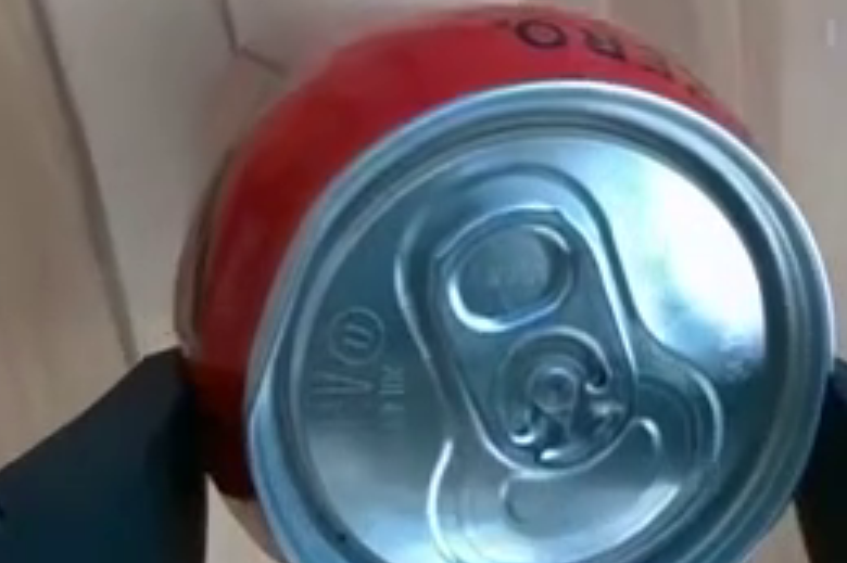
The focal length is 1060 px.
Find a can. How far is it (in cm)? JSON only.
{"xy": [509, 294], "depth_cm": 8.8}
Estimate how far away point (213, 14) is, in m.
0.19
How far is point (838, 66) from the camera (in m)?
0.21
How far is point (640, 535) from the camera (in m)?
0.09
